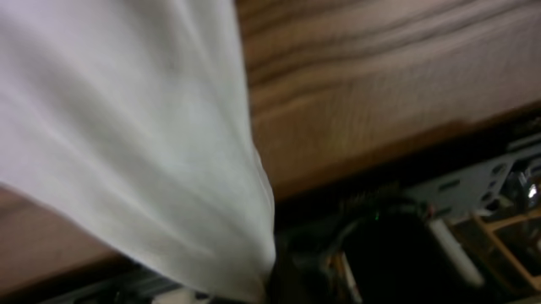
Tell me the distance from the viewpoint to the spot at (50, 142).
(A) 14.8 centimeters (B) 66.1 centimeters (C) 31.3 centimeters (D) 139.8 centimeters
(A)

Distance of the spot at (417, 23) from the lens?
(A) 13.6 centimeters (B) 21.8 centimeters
(A)

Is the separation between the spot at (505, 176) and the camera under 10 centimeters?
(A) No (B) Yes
(A)

